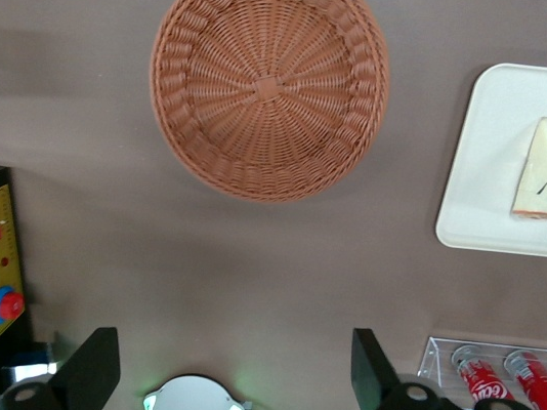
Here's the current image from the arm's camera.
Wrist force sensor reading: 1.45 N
### Of the spot at <331, 18> and the spot at <366, 167>, which has the smaller depth?
The spot at <331, 18>.

### Tell me the distance from the viewpoint to the tray at pixel <497, 161>. Use millimeters. Roughly is fine. Spell it out.
Five hundred sixty-seven millimetres.

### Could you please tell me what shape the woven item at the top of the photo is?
The woven item is round.

### What's the as-the-crow-flies distance from the spot at <16, 236> to the tray at pixel <497, 161> in millimeters? Roughly is fine. Spell it out.
Seven hundred forty-five millimetres.

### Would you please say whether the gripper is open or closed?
It is open.

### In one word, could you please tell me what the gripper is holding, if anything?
Nothing.

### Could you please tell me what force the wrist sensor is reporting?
The wrist force sensor is reporting 1.45 N.

